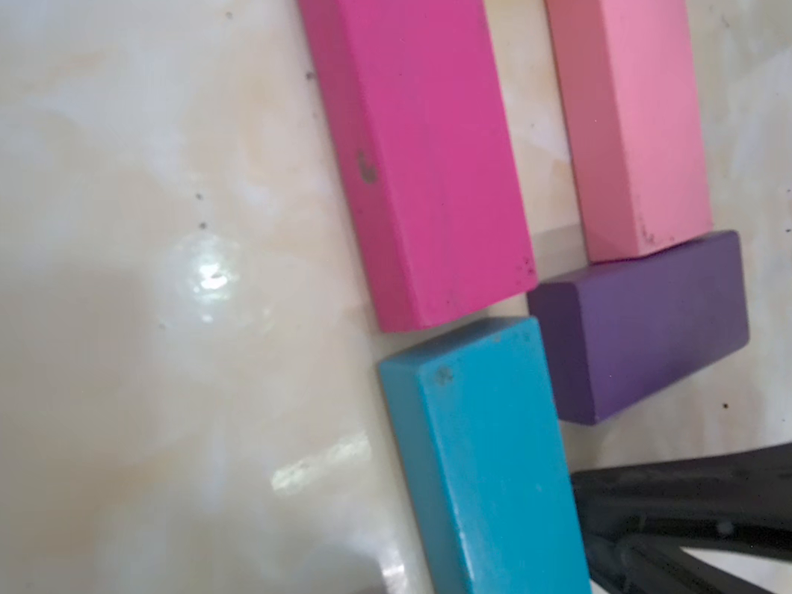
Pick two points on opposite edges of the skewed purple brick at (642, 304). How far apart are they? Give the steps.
True size ≈ 2.9 cm
Edges: (629, 259), (667, 386)
Size in the image = √((667 - 629)² + (386 - 259)²) = 133 px
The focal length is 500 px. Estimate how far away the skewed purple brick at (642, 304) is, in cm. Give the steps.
Depth = focal length · true size / size in the image = 500 · 2.9 / 133 = 10.9 cm
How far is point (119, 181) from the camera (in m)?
0.07
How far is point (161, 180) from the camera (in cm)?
7.7
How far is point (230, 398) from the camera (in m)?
0.08
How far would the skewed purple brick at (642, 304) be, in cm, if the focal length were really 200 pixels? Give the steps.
Depth = focal length · true size / size in the image = 200 · 2.9 / 133 = 4.4 cm
